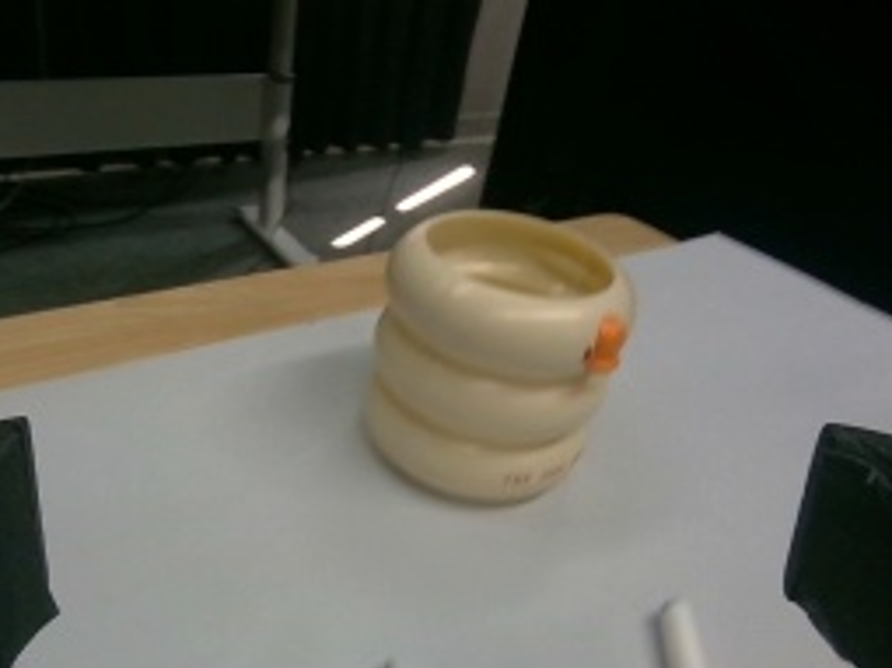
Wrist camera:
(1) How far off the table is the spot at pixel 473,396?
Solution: Its height is 5.7 centimetres.
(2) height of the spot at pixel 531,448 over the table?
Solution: It's 3.4 centimetres up.
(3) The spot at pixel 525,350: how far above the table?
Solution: It's 8.2 centimetres up.
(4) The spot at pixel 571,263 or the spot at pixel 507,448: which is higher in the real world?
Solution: It's the spot at pixel 571,263.
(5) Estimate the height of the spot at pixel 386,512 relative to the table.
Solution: Its height is 0.0 centimetres.
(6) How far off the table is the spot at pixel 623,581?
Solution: It's 0.0 centimetres up.
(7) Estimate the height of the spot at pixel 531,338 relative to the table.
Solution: Its height is 8.6 centimetres.
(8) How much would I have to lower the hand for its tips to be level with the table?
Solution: I'd estimate 15.1 centimetres.
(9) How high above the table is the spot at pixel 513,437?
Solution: It's 4.2 centimetres up.
